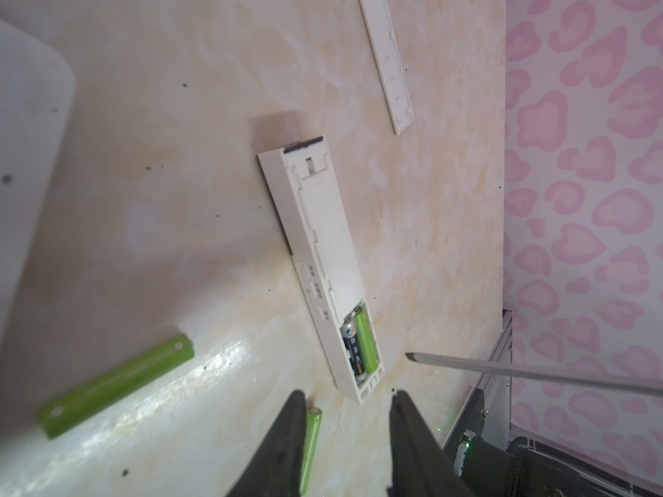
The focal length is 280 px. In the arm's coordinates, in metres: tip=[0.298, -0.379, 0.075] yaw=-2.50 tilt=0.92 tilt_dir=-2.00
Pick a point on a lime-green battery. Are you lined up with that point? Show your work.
Lime-green battery: pixel (366, 344)
Going straight down, the gripper lands at: (242, 351)
Gap right in the image ≈ 0.070 m
Gap up in the image ≈ -0.012 m (measured in the arm's xy plane; from this camera angle, the point appears above the landing spot)
Image right, in the arm's axes = (cos(yaw), sin(yaw)) = (cos(-2.50), sin(-2.50)) = (-0.801, -0.598)
Image up, in the arm's axes = (-sin(yaw), cos(yaw)) = (0.598, -0.801)
Move = gap right × image right + gap up × image up = 0.070 × (-0.801, -0.598) + (-0.012) × (0.598, -0.801) = (-0.063, -0.032) m
Target = tip + move = (0.298, -0.379) + (-0.063, -0.032) = (0.235, -0.411) m
Distance to move = √((-0.063)² + (-0.032)²) = 0.071 m
Lined up (within 0.02 m)? 0.071 ≥ 0.02, so no
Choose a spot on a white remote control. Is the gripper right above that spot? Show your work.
White remote control: pixel (326, 258)
Going straight down, the gripper lands at: (242, 351)
Gap right in the image ≈ 0.034 m
Gap up in the image ≈ 0.042 m
Image right, in the arm's axes = (cos(yaw), sin(yaw)) = (cos(-2.50), sin(-2.50)) = (-0.801, -0.598)
Image up, in the arm's axes = (-sin(yaw), cos(yaw)) = (0.598, -0.801)
Move = gap right × image right + gap up × image up = 0.034 × (-0.801, -0.598) + 0.042 × (0.598, -0.801) = (-0.002, -0.054) m
Target = tip + move = (0.298, -0.379) + (-0.002, -0.054) = (0.296, -0.433) m
Distance to move = √((-0.002)² + (-0.054)²) = 0.054 m
Lined up (within 0.02 m)? 0.054 ≥ 0.02, so no
